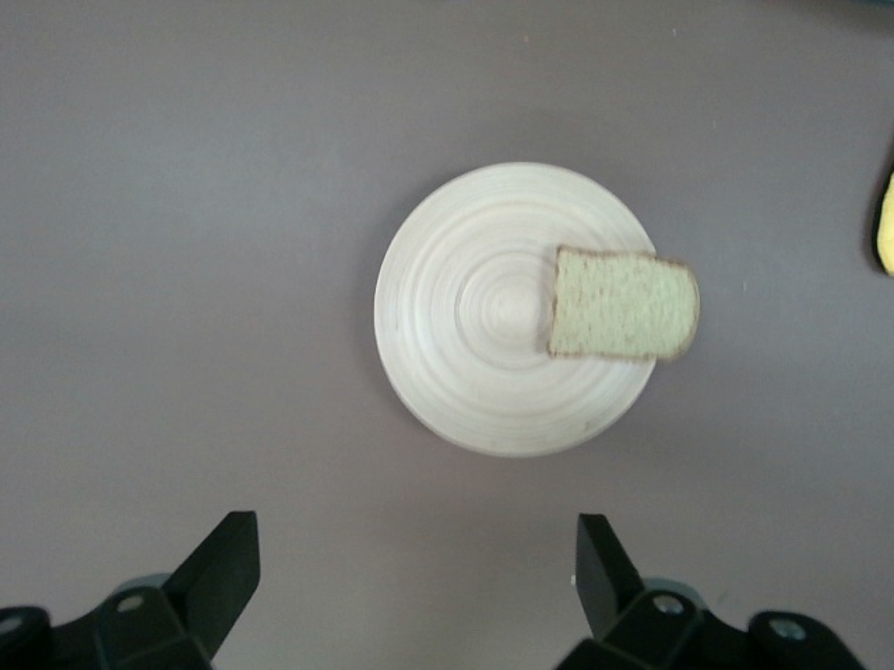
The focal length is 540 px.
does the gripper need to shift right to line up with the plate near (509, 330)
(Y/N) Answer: Y
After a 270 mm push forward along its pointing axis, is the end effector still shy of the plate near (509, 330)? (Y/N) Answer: Y
